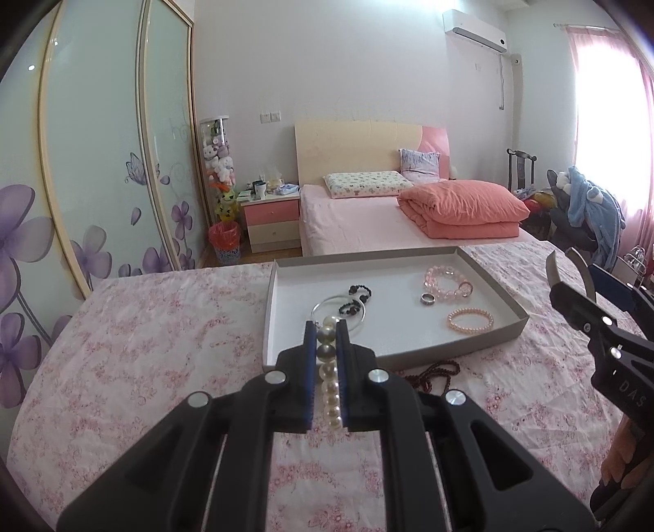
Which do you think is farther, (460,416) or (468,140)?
(468,140)

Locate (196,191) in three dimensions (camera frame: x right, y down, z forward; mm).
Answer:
(-1112, -652, 1890)

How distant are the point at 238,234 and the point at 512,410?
2.002 meters

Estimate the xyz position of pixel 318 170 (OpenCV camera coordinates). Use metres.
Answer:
(-0.068, -0.834, 2.068)

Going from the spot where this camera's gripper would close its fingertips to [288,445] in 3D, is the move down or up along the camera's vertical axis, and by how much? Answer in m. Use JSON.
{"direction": "down", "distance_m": 0.121}

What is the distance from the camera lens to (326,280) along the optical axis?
0.391 m

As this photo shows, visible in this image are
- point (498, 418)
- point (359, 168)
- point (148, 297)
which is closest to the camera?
point (498, 418)

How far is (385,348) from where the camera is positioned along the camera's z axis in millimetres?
274

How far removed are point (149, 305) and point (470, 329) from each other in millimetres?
490

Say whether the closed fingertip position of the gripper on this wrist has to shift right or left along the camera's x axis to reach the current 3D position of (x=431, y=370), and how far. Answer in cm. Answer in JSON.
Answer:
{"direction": "right", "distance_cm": 11.3}

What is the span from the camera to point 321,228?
134.7 cm

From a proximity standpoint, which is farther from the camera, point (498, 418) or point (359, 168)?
point (359, 168)

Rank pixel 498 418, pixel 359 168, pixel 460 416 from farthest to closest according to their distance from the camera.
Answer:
pixel 359 168 → pixel 498 418 → pixel 460 416

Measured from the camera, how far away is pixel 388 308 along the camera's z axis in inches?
13.06

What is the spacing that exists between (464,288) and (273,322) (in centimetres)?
28.0

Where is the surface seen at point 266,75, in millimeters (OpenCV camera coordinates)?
(-510, -1630, 1643)

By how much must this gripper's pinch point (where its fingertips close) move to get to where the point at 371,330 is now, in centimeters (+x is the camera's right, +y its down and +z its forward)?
(5.6, 4.3, 16.9)

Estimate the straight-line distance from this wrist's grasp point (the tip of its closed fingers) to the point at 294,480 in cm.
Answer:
14.2

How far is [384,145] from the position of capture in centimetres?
203.4

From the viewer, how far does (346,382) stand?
0.247 feet

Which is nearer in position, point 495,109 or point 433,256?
point 433,256

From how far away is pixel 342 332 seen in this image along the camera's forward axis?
0.368 ft

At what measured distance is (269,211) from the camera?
191.1cm

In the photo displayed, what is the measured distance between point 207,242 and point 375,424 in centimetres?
232.3

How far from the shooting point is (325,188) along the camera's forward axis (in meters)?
2.031

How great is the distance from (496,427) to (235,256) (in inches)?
81.16

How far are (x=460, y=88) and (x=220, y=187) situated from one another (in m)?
2.581
